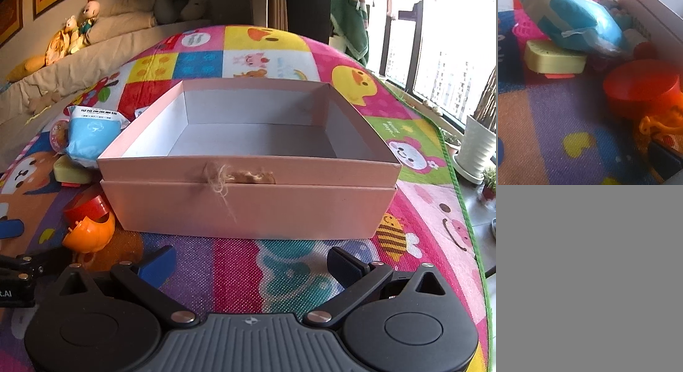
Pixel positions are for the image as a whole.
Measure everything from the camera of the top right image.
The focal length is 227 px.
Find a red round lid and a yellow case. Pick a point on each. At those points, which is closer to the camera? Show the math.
Red round lid: at (641, 89), depth ≈ 16.1 cm
Yellow case: at (554, 60), depth ≈ 19.1 cm
Depths: 16.1 < 19.1
Closer: red round lid
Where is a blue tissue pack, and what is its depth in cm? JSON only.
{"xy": [574, 22], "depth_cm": 17.9}
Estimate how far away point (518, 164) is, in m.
0.14
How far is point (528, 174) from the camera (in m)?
0.14
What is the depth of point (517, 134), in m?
0.16
